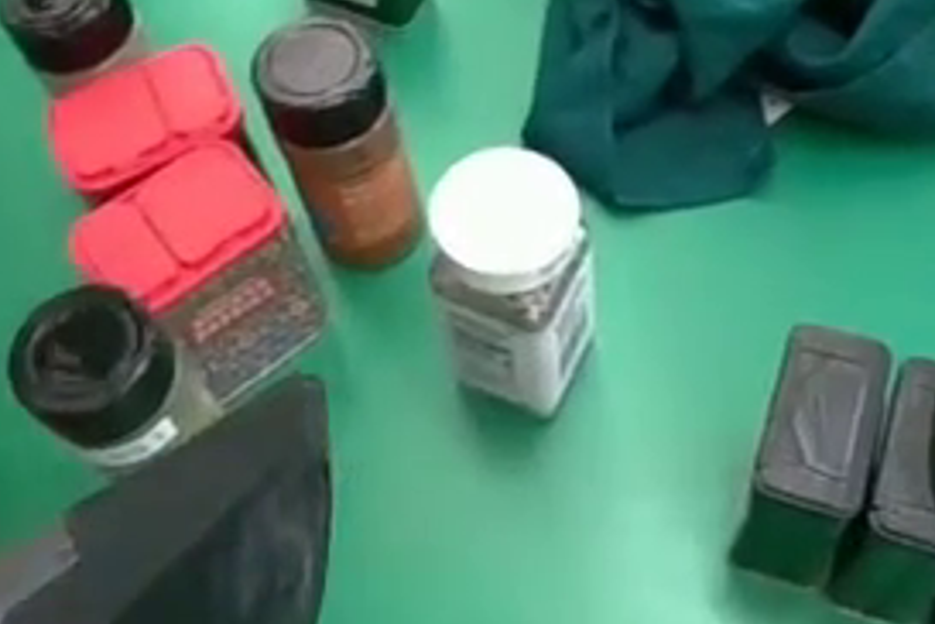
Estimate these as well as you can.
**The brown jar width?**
42 millimetres.

